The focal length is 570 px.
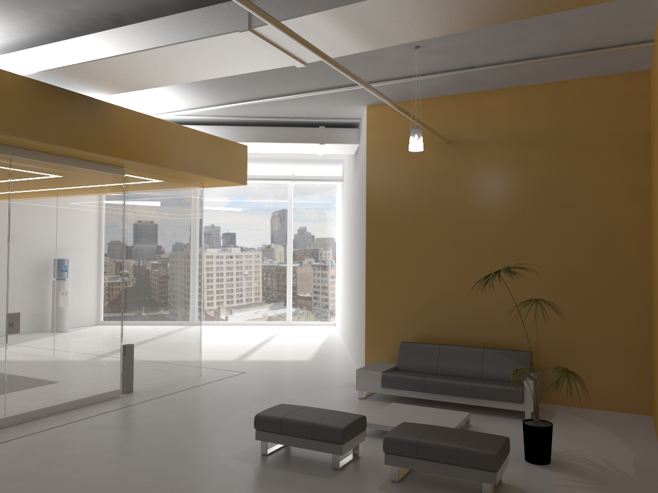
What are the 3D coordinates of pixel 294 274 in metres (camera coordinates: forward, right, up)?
(17.23, -1.04, -0.85)

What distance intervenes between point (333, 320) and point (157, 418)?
10471 millimetres

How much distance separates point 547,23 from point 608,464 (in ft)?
14.9

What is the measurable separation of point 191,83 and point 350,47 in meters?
3.48

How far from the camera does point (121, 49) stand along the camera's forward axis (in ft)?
18.9

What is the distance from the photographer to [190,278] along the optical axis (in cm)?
944

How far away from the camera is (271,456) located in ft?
18.7

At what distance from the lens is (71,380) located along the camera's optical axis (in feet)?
24.3

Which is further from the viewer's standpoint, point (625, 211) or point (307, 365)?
point (307, 365)

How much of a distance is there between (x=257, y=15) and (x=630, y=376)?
650 cm

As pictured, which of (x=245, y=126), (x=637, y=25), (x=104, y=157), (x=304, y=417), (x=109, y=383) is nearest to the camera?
(x=304, y=417)

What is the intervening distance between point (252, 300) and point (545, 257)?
35.2ft

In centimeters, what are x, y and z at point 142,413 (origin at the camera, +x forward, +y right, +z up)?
(728, -238, -213)

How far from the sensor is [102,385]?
309 inches

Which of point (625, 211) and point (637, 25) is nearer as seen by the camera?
point (637, 25)

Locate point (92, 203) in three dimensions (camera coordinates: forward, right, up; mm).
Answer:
(7715, -3206, 579)

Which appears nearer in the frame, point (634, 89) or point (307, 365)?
point (634, 89)

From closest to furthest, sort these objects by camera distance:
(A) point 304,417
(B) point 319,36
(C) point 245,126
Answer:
(B) point 319,36 → (A) point 304,417 → (C) point 245,126

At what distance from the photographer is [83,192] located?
299 inches

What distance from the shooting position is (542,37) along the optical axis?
6413 mm

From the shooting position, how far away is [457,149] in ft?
28.2

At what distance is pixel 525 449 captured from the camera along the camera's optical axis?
5.62m

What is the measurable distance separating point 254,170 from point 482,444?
486 inches
